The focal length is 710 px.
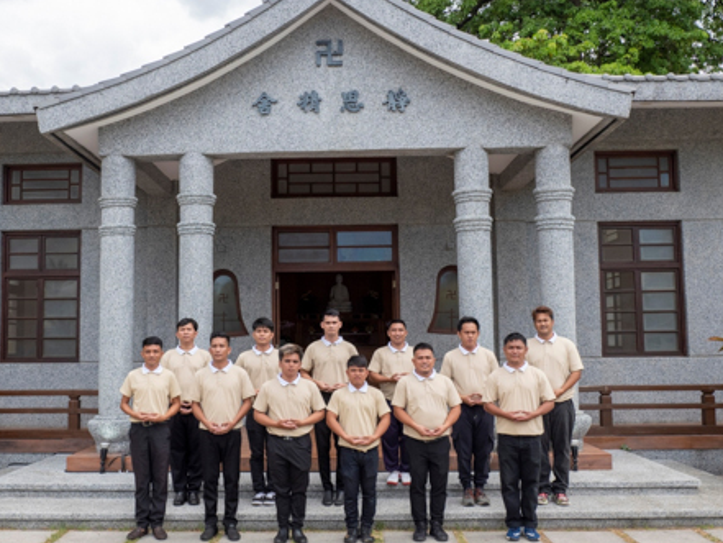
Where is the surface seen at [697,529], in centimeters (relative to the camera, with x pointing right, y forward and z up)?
(261, 577, -201)

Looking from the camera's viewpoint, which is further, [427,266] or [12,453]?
[427,266]

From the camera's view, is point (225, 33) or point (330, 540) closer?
point (330, 540)

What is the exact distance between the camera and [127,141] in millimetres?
6845

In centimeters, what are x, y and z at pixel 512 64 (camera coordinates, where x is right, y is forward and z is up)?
(139, 672, 192)

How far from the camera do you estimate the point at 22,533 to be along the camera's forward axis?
17.9 feet

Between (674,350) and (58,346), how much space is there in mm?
7736

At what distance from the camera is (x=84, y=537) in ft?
17.6

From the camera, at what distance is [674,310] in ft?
30.2

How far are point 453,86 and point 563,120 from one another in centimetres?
110

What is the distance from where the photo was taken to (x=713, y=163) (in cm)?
921

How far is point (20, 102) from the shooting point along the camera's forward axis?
763cm

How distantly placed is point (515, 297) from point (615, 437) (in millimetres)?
2064

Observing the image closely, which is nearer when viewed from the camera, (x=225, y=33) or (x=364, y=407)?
(x=364, y=407)

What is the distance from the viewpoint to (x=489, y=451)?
5.94m

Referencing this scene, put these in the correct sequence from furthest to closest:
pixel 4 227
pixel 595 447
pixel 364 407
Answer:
1. pixel 4 227
2. pixel 595 447
3. pixel 364 407

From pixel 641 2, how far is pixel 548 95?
10.1 meters

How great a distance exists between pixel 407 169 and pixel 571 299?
3.22 metres

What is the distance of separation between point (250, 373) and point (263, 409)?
0.63m

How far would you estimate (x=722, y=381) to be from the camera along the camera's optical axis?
29.6 ft

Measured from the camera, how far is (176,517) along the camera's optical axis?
218 inches

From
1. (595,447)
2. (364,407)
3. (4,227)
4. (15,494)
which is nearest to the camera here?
(364,407)

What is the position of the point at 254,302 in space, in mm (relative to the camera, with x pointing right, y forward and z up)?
(-1377, 9092, -401)
